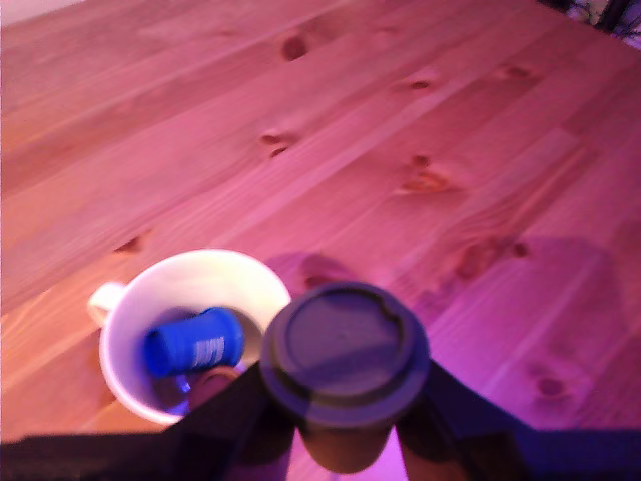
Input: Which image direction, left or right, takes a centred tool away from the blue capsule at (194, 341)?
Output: right
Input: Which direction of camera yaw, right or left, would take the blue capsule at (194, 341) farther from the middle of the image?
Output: right
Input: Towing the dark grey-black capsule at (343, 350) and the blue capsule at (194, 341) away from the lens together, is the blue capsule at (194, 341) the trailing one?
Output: no
